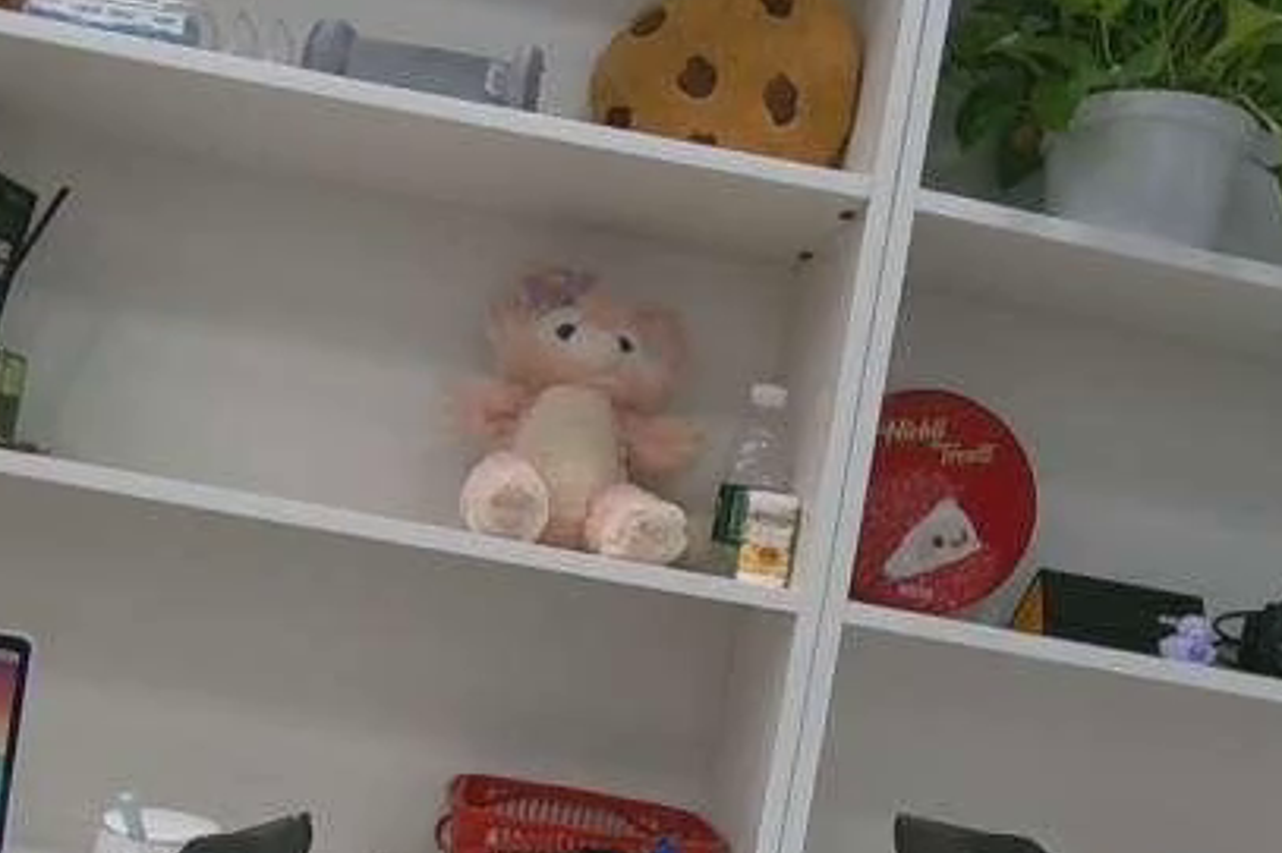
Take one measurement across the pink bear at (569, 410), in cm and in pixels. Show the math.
Real span ~ 21.3 cm
Opposite edges: (467, 395), (698, 429)
Apparent span = sqrt((698 - 467)**2 + (429 - 395)**2) = 233 px
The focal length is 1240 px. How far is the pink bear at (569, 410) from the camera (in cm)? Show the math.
Depth = focal length * real span / apparent span = 1240 * 21.3 / 233 = 113.4 cm
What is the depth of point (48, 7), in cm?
106.1
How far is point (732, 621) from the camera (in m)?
1.243
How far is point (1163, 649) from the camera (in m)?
1.095
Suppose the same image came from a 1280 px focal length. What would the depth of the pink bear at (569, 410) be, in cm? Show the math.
Depth = focal length * real span / apparent span = 1280 * 21.3 / 233 = 117.0 cm
